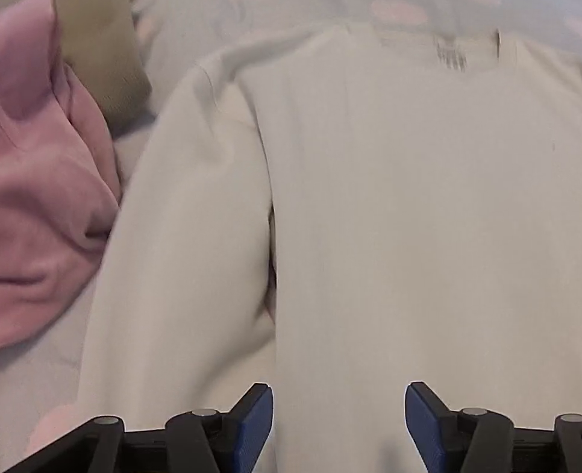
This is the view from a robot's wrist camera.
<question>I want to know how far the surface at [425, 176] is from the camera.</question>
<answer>about 33.3 cm</answer>
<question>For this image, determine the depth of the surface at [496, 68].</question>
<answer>about 43.8 cm</answer>
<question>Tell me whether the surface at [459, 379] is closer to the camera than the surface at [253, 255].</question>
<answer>yep</answer>
